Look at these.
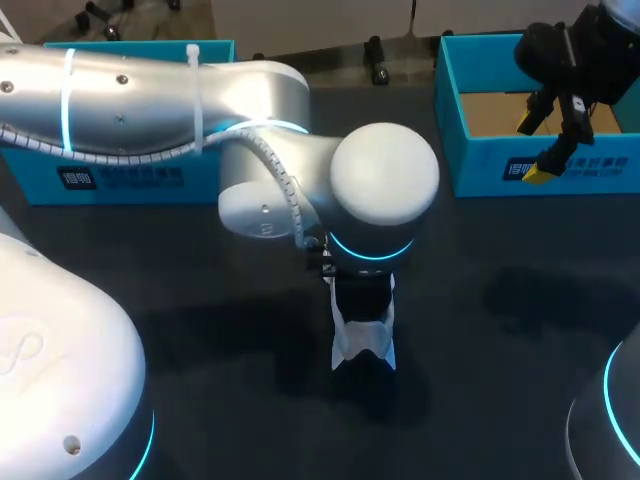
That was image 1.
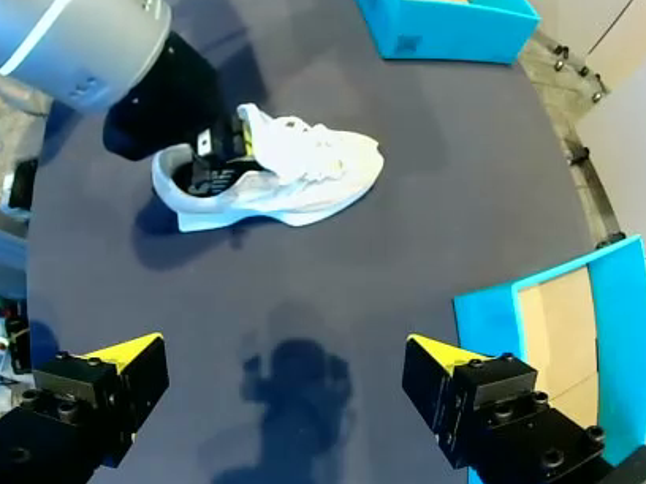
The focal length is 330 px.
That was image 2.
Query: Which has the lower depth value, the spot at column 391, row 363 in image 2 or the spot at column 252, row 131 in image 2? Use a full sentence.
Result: Between the spot at column 252, row 131 in image 2 and the spot at column 391, row 363 in image 2, the nearer to the camera turns out to be the spot at column 252, row 131 in image 2.
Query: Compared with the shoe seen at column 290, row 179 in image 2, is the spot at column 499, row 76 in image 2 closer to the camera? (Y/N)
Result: N
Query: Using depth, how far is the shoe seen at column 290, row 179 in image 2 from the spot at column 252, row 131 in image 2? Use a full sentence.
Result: The distance of the shoe seen at column 290, row 179 in image 2 from the spot at column 252, row 131 in image 2 is about 84 mm.
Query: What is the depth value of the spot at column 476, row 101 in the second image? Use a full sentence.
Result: Relative to the camera, the spot at column 476, row 101 in the second image sits at a depth of 513 mm.
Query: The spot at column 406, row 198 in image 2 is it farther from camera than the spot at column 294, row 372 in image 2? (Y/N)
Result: Y
